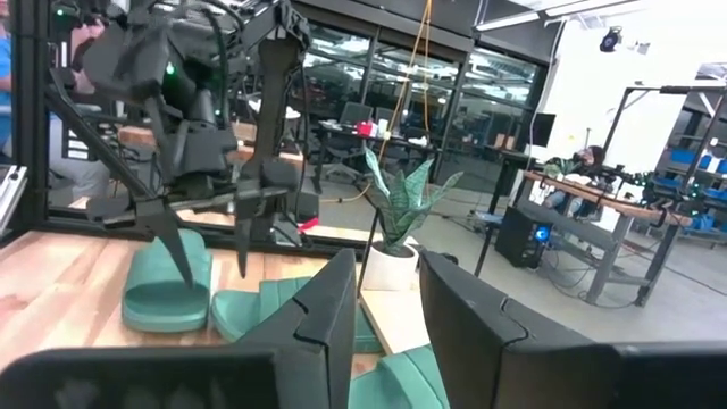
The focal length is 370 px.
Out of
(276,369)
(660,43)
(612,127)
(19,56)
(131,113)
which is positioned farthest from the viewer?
(660,43)

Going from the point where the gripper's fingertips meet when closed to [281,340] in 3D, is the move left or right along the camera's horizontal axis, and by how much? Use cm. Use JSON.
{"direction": "left", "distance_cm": 2.3}

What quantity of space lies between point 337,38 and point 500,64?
2276 millimetres

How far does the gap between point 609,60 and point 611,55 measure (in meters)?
0.079

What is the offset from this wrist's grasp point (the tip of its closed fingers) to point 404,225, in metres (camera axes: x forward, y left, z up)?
(0.519, -0.063, -0.023)

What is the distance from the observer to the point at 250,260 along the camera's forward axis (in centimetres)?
66.2

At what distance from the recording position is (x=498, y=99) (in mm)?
5227

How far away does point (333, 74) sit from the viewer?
15.664ft

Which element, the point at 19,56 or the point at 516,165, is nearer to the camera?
the point at 19,56

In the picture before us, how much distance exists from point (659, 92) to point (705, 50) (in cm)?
117.9

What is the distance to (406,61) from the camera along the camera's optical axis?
4881 mm

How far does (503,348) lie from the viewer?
6.2cm

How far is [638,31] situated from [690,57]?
70.7 cm

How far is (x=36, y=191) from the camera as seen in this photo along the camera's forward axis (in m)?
0.579

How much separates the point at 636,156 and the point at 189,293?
4353 millimetres

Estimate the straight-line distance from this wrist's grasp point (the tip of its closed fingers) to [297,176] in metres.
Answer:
0.283

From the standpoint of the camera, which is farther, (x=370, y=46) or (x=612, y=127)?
(x=370, y=46)

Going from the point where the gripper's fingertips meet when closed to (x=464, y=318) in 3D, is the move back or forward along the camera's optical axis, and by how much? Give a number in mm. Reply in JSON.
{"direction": "back", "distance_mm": 31}

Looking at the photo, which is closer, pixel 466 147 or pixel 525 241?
pixel 525 241

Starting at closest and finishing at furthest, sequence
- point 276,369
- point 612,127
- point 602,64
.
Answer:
point 276,369
point 612,127
point 602,64

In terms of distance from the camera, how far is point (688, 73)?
13.627ft

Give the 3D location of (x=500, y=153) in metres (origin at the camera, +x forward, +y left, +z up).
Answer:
(3.989, -1.494, 0.506)

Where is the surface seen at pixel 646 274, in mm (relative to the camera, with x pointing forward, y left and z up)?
(3132, -2432, -627)

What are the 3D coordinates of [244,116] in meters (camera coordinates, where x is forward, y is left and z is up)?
(1.844, 0.582, 0.420)

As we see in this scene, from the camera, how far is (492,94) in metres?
5.202

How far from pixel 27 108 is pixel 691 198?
4.047 meters

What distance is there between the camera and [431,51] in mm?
4899
